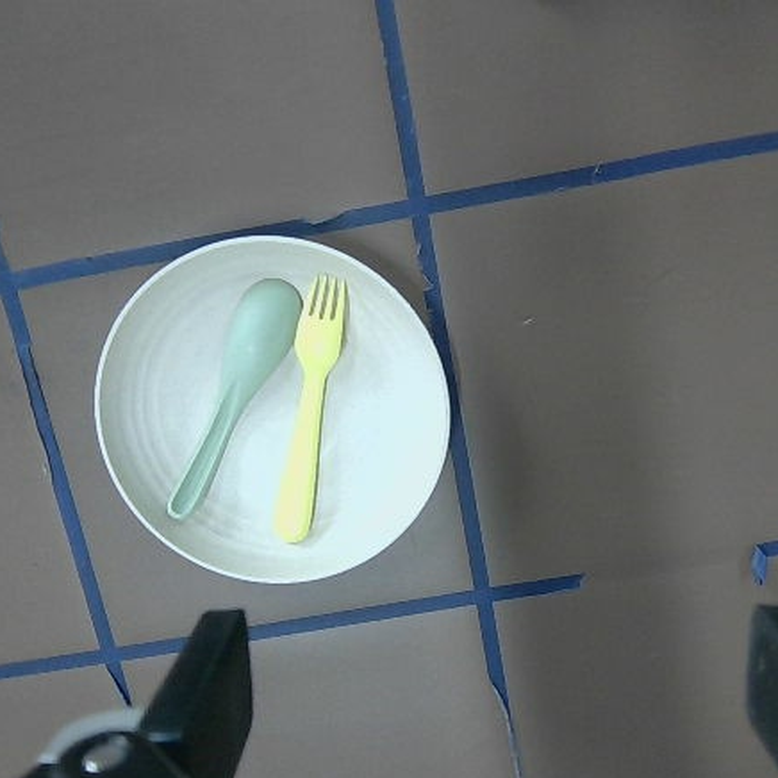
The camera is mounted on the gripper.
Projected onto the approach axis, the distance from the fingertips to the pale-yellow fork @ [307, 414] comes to 32.1 centimeters.
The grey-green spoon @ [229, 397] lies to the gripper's left.
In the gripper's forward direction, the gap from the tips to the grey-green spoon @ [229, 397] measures 31.9 centimeters.
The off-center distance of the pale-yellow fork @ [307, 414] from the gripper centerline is 9.3 centimeters to the left.
